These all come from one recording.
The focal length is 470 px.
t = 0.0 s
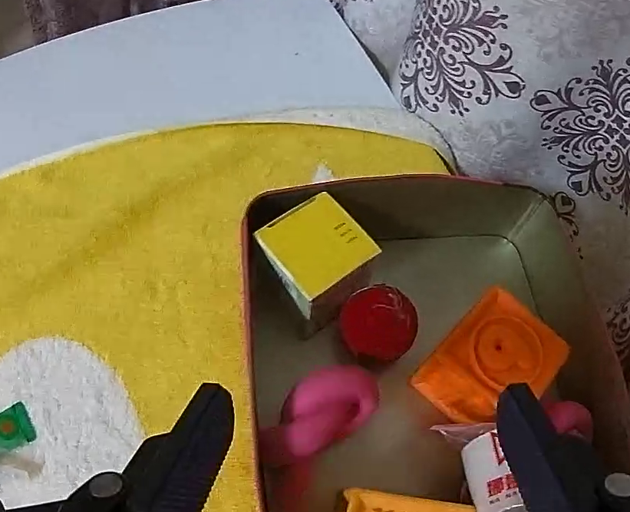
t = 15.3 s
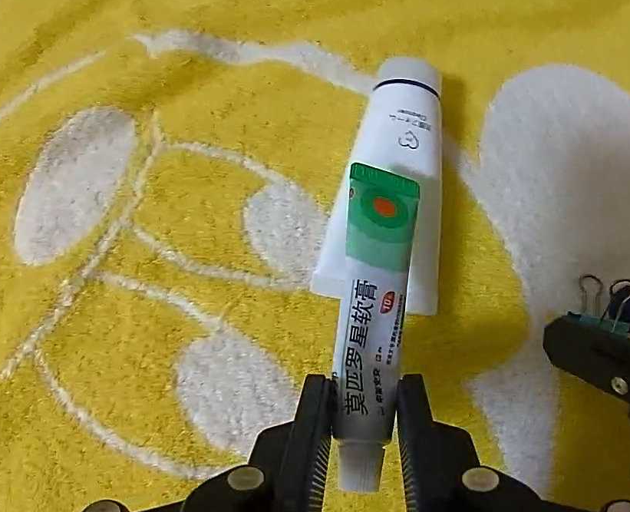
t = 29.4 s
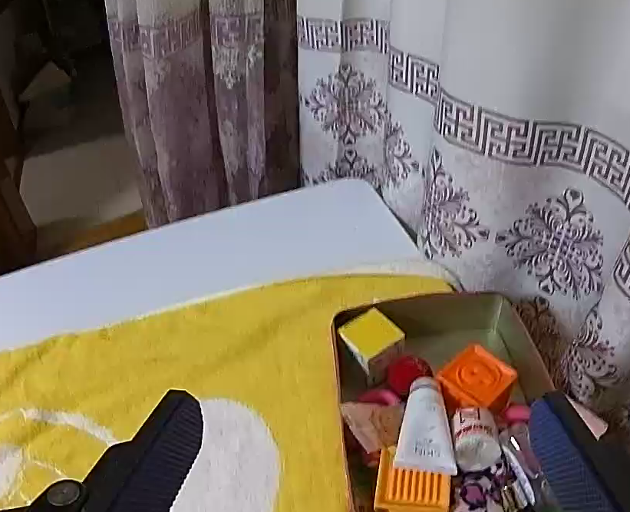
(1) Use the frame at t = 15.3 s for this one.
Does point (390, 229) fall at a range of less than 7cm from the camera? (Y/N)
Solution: N
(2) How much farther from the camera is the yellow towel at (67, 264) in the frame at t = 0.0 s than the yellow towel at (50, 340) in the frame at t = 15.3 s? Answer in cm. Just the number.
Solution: 11.1
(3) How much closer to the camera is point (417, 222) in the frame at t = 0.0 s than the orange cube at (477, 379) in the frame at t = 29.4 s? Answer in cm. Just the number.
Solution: 9.5
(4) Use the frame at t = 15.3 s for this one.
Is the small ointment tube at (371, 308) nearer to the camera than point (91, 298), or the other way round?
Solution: small ointment tube at (371, 308)
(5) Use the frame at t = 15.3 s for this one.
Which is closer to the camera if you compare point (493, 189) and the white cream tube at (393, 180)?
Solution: white cream tube at (393, 180)
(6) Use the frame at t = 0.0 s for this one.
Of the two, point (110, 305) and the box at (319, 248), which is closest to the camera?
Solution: box at (319, 248)
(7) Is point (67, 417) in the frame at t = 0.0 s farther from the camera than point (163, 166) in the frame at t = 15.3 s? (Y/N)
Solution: Y
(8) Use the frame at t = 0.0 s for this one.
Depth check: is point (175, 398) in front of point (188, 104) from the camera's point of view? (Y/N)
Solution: Y
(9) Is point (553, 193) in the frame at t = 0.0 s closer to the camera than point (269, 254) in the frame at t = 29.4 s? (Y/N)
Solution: Y
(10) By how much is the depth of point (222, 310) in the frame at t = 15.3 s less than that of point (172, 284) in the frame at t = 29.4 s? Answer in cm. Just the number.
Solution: 41.2
